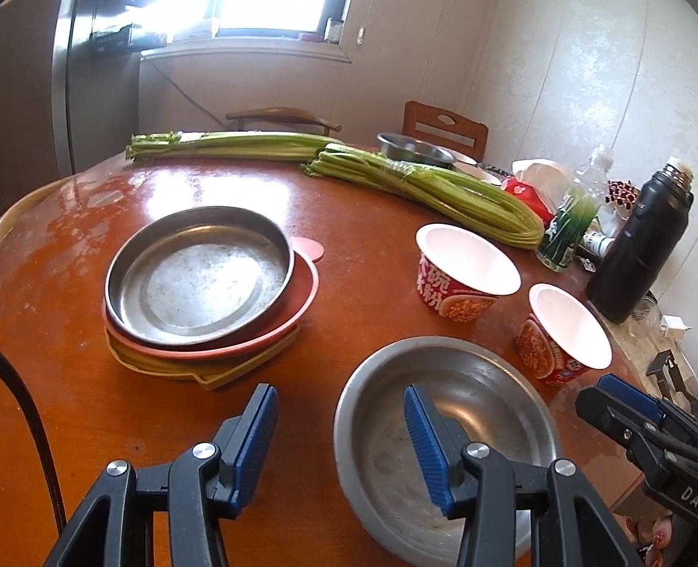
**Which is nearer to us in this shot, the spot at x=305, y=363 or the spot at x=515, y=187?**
The spot at x=305, y=363.

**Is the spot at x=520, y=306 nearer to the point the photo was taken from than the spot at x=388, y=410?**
No.

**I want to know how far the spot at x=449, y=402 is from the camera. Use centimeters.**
19.0cm.

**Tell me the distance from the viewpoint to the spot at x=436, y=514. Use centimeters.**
13.3cm.

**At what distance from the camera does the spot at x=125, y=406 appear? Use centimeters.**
14.7cm.

